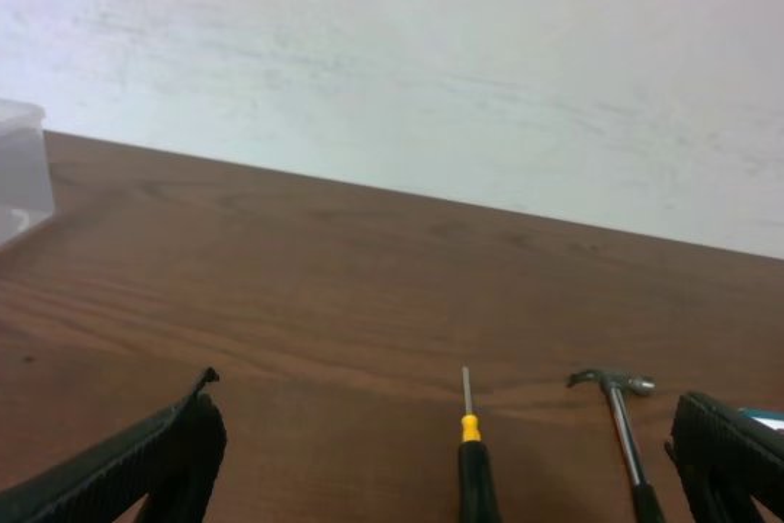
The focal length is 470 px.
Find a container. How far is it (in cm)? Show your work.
Pixel: (16, 179)
Opposite edges: (18, 102), (18, 236)
Size in the image = 236 − 102 = 134 px
Actual size ≈ 11.1 cm
Depth = focal length × actual size / size in the image = 470 × 11.1 / 134 = 38.9 cm
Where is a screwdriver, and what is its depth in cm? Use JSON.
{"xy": [478, 494], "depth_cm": 24.8}
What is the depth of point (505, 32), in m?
0.514
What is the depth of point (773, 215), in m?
0.604
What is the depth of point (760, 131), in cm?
55.2
